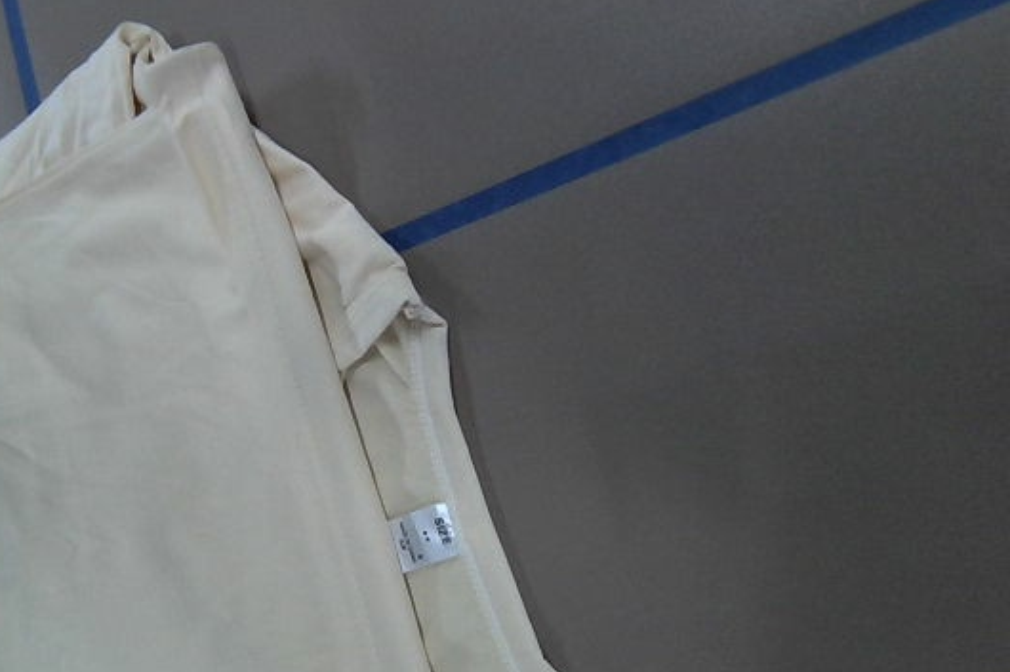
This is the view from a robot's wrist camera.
### How far is the small white label near (x=424, y=535) from where the picture was taken?
33.2 cm

### the small white label near (x=424, y=535), width
2.3 cm

